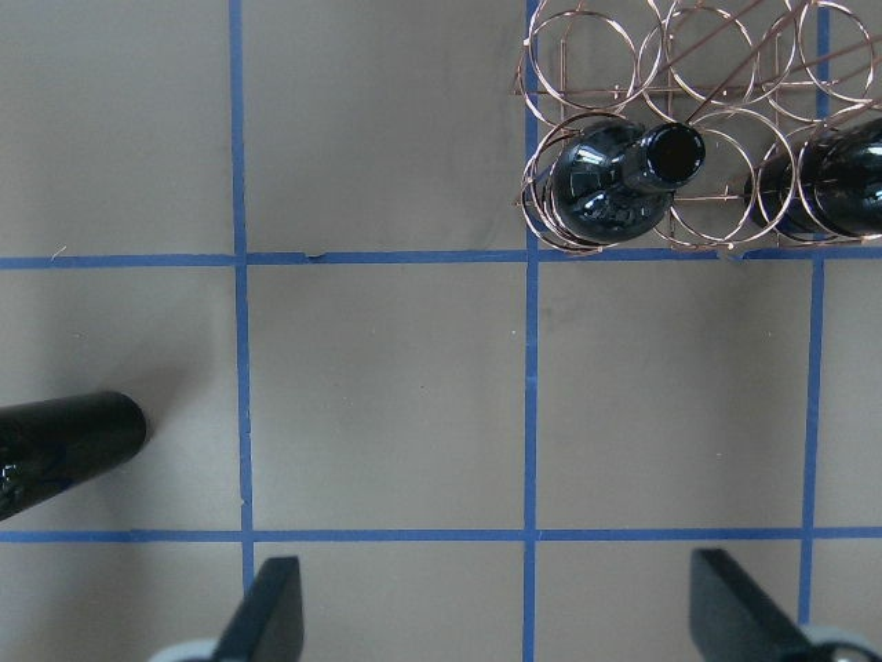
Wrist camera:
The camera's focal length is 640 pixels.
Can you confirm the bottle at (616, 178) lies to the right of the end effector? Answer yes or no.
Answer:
yes
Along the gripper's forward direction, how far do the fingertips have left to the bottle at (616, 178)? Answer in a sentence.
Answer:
The approach-axis offset between the TCP and the bottle at (616, 178) is 186 millimeters.
